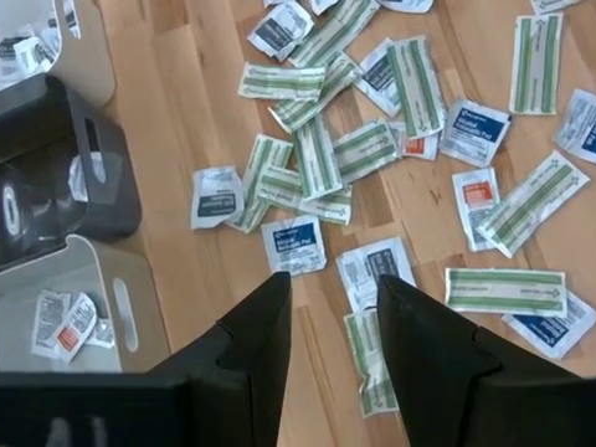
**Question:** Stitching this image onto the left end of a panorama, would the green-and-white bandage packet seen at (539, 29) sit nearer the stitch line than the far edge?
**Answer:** yes

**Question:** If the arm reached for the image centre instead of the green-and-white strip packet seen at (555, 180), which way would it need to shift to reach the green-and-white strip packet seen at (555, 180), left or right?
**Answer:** right

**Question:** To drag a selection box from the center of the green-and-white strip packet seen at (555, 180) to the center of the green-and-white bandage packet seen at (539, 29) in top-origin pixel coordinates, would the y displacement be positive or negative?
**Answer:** negative

